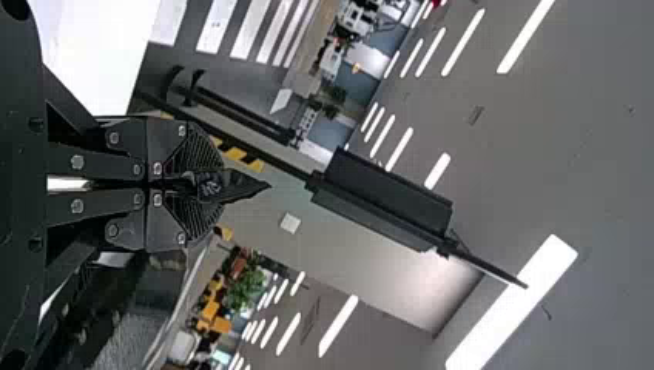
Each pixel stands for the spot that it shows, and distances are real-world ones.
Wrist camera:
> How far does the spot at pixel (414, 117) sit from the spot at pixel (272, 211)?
approximately 487 cm
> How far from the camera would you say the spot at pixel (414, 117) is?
approximately 659 cm
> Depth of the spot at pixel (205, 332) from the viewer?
approximately 974 cm
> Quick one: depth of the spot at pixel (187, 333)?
approximately 917 cm
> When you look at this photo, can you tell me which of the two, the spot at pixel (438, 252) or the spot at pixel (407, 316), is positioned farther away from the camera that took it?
the spot at pixel (407, 316)
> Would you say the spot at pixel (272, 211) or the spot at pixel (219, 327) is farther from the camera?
the spot at pixel (219, 327)
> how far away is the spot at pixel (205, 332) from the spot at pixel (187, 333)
approximately 68 cm
